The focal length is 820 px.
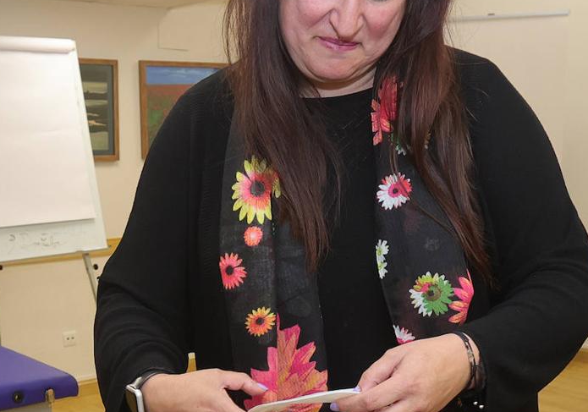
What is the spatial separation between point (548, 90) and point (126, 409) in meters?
4.02

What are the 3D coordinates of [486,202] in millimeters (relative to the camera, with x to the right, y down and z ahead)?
(219, -4, 958)

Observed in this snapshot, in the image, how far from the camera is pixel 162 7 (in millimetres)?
4762

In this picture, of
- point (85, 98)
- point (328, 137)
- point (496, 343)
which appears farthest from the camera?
point (85, 98)

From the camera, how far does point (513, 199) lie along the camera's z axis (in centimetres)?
93

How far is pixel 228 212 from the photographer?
985 mm

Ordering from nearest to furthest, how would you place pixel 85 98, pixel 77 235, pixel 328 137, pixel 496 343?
1. pixel 496 343
2. pixel 328 137
3. pixel 77 235
4. pixel 85 98

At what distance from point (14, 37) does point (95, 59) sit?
902 millimetres

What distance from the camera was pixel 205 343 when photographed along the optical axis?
1.04 meters

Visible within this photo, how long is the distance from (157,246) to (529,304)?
43 centimetres

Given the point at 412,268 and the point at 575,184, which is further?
the point at 575,184

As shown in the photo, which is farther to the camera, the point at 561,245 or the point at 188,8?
the point at 188,8

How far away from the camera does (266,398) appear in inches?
36.2

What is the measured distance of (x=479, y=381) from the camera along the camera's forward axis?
2.78 ft

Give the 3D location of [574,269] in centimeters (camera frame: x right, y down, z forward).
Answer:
(30, 7, 91)

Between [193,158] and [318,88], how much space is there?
179 millimetres

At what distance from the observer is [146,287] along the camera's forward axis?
983mm

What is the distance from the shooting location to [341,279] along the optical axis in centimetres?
99

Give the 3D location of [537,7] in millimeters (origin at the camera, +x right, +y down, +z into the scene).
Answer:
(1505, -1235, 5239)

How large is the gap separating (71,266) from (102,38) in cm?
129

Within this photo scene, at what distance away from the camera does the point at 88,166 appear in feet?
12.4

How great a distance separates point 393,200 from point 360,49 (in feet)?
0.58

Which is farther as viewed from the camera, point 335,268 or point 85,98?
point 85,98
